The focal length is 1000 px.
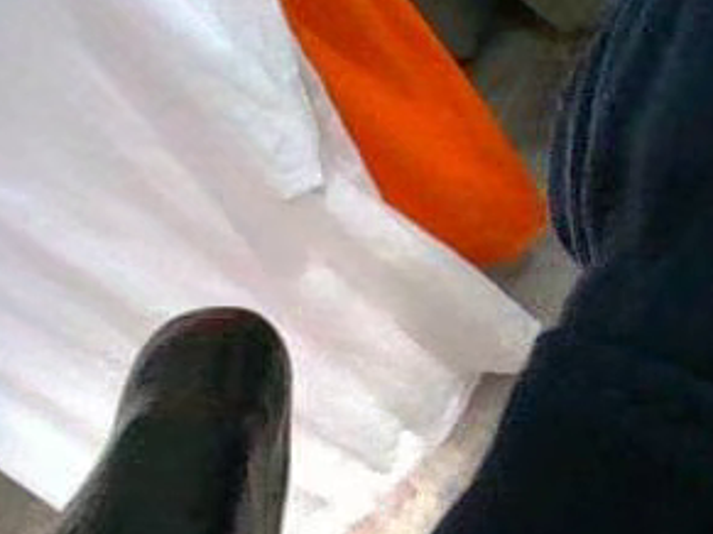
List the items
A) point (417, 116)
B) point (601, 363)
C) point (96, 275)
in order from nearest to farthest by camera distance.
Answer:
point (601, 363), point (96, 275), point (417, 116)

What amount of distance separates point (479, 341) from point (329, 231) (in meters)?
0.187

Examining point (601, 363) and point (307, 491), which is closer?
point (601, 363)

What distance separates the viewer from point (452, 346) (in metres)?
0.877

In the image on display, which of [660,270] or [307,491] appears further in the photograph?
[307,491]

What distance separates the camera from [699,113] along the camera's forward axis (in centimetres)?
7.4

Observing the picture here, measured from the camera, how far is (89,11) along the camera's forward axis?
2.214ft

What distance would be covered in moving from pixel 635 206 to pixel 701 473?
0.022 meters

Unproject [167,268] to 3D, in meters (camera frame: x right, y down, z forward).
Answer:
(-0.145, 0.001, 0.764)

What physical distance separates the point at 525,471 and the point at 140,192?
0.690 metres

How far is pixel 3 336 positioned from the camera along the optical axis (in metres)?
0.752

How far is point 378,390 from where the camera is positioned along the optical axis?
0.863m

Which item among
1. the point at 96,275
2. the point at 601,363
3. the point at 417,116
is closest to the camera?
the point at 601,363

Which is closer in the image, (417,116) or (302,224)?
(302,224)

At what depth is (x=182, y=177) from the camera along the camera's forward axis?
0.739 meters

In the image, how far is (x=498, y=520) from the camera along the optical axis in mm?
70

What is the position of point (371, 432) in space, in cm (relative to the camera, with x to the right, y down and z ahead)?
(1.3, 14.6, 86.9)

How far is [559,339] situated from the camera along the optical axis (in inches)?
2.95

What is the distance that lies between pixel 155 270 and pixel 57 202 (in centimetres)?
8.9

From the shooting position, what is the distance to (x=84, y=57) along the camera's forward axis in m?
0.687

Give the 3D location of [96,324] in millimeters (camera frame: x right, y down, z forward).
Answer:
(-201, 45, 767)

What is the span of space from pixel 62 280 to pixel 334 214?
8.35 inches
